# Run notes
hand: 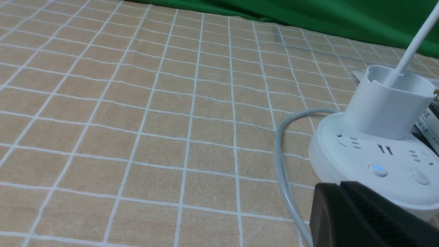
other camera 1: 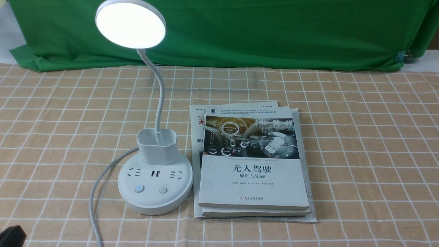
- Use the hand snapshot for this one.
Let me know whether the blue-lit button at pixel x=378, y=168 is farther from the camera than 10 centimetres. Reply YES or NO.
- YES
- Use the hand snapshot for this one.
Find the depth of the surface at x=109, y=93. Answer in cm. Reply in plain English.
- The surface at x=109, y=93 lies at roughly 36.0 centimetres from the camera.
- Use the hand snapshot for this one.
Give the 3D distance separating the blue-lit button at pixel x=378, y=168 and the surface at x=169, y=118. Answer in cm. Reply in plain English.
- The estimated distance from the surface at x=169, y=118 to the blue-lit button at pixel x=378, y=168 is 21.3 centimetres.
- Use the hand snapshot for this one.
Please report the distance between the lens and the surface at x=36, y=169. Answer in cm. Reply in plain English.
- Relative to the camera, the surface at x=36, y=169 sits at a depth of 26.2 centimetres.
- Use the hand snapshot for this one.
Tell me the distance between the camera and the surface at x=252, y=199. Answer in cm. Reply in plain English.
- The surface at x=252, y=199 appears at a camera distance of 27.4 centimetres.
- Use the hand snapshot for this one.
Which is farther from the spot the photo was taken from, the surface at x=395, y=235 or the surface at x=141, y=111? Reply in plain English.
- Of the two, the surface at x=395, y=235 and the surface at x=141, y=111, the farther is the surface at x=141, y=111.
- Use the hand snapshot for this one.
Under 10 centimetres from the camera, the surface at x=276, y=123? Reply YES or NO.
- NO
